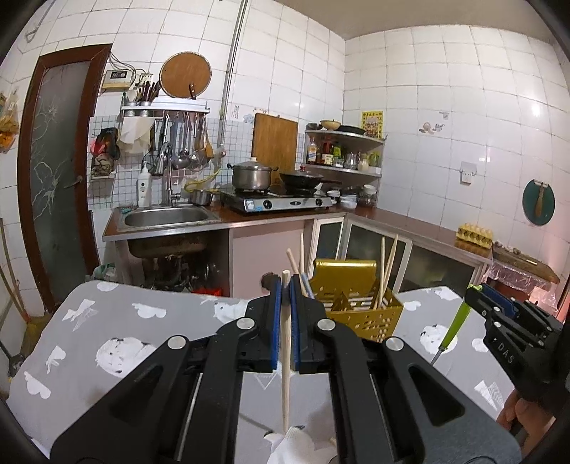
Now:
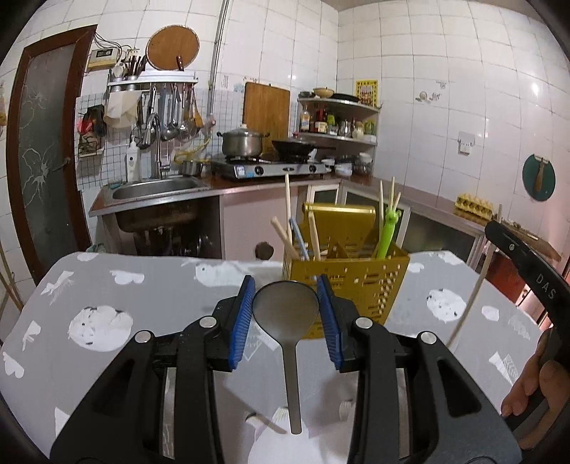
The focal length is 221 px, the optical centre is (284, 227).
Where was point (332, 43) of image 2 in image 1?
[339, 73]
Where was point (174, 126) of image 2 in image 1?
[185, 155]
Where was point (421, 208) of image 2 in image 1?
[423, 240]
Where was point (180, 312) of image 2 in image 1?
hidden
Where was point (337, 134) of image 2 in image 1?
[342, 166]
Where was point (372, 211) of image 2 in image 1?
[374, 265]
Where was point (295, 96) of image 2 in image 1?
[303, 128]
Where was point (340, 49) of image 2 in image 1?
[346, 79]
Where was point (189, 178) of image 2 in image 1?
[199, 208]
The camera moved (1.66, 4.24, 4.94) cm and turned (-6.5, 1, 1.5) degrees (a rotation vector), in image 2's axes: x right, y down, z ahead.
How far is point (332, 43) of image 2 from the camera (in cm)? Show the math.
Match in image 1: (339, 73)
Lens distortion: too large to triangulate
Depth ≈ 172.7 cm
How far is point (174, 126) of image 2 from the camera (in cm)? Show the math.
Match in image 1: (185, 155)
Lens distortion: too large to triangulate
Depth ≈ 114.7 cm
